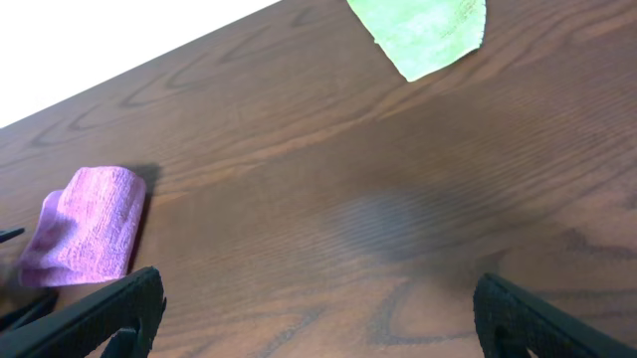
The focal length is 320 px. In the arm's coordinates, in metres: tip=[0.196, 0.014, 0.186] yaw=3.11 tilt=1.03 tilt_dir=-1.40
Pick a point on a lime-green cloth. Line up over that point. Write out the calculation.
Lime-green cloth: pixel (425, 31)
Where the gripper would land: (398, 350)
Gap right in the picture ≈ 0.083 m
Gap up in the picture ≈ 0.359 m
Picture right, in the arm's axes = (cos(yaw), sin(yaw)) = (cos(3.11), sin(3.11)) = (-1.000, 0.032)
Picture up, in the arm's axes = (-sin(yaw), cos(yaw)) = (-0.032, -1.000)
Move = gap right × picture right + gap up × picture up = 0.083 × (-1.000, 0.032) + 0.359 × (-0.032, -1.000) = (-0.094, -0.356) m
Goal = tip + move = (0.196, 0.014) + (-0.094, -0.356) = (0.102, -0.342) m
Length of the move = √((-0.094)² + (-0.356)²) = 0.368 m
Already lined up (within 0.02 m)? 0.368 ≥ 0.02, so no
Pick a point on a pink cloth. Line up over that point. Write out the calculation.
Pink cloth: pixel (78, 249)
Where the gripper would land: (398, 350)
Gap right in the picture ≈ -0.339 m
Gap up in the picture ≈ 0.104 m
Picture right, in the arm's axes = (cos(yaw), sin(yaw)) = (cos(3.11), sin(3.11)) = (-1.000, 0.032)
Picture up, in the arm's axes = (-sin(yaw), cos(yaw)) = (-0.032, -1.000)
Move = gap right × picture right + gap up × picture up = -0.339 × (-1.000, 0.032) + 0.104 × (-0.032, -1.000) = (0.336, -0.115) m
Goal = tip + move = (0.196, 0.014) + (0.336, -0.115) = (0.532, -0.101) m
Length of the move = √(0.336² + (-0.115)²) = 0.355 m
Already lined up (within 0.02 m)? 0.355 ≥ 0.02, so no
